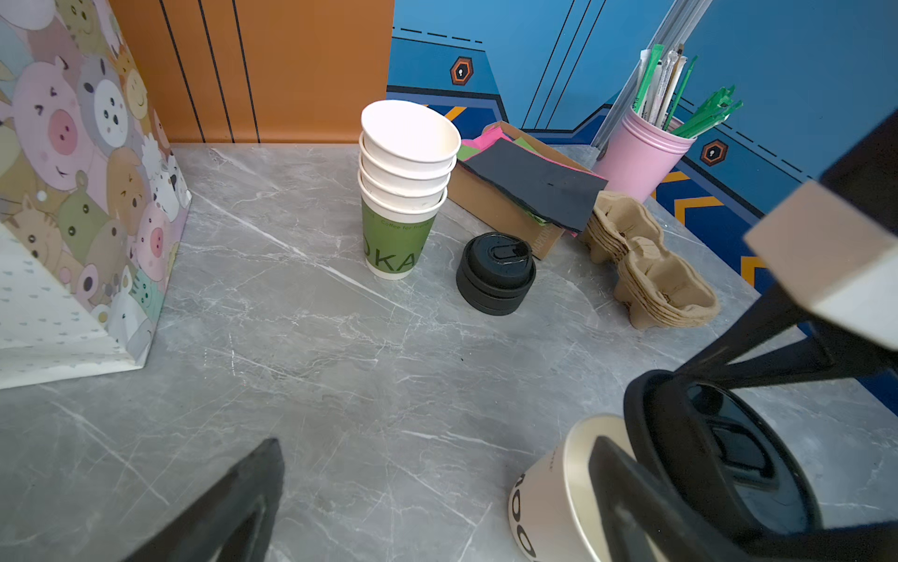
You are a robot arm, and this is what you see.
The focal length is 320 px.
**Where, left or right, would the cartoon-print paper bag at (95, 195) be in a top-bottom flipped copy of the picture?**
Left.

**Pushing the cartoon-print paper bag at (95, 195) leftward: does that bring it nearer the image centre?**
No.

